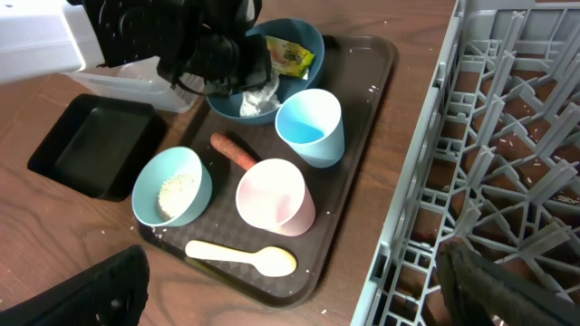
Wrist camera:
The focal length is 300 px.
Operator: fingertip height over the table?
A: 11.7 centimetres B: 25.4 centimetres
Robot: B
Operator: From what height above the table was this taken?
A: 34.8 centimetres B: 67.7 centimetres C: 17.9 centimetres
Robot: A
